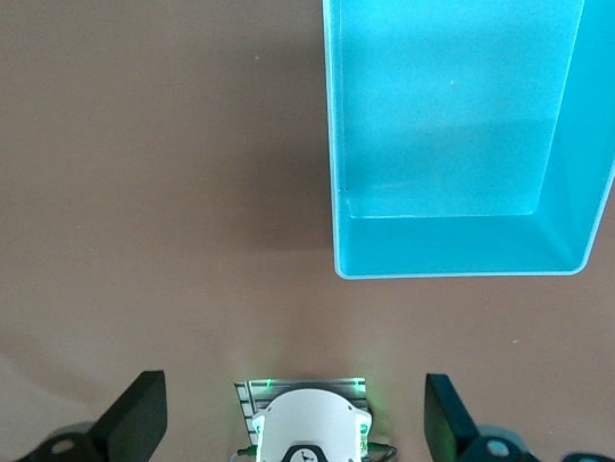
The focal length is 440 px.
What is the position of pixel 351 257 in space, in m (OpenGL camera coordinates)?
(0.046, -0.027, -0.448)

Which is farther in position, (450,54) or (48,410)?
(48,410)

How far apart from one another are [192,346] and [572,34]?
0.593 meters

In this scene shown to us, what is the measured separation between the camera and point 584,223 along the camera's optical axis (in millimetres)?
392

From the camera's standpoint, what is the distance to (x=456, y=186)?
1.571 feet

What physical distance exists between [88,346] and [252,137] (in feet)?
1.374

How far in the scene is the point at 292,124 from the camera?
45.6cm

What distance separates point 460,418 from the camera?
0.118m

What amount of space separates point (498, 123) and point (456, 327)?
0.932 ft

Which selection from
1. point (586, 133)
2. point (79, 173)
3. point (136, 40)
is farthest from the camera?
point (79, 173)

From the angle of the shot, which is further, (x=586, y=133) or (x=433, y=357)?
(x=433, y=357)

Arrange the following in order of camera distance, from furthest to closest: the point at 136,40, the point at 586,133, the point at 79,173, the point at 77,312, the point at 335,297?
the point at 77,312 > the point at 335,297 > the point at 79,173 > the point at 136,40 > the point at 586,133

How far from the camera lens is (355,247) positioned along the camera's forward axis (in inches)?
18.18

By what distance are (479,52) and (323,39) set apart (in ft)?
0.485

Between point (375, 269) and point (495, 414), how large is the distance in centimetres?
42.6

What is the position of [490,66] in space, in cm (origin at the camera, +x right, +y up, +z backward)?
(17.6, 15.8, -41.0)

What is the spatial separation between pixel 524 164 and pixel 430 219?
116 millimetres

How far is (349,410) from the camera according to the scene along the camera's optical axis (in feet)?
2.190

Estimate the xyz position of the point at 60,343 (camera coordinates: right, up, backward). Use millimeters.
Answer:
(-358, -163, -655)

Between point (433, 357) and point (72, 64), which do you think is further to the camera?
point (433, 357)

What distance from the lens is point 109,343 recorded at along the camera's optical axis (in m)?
0.649

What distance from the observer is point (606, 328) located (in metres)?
0.573

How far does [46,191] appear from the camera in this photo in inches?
20.45
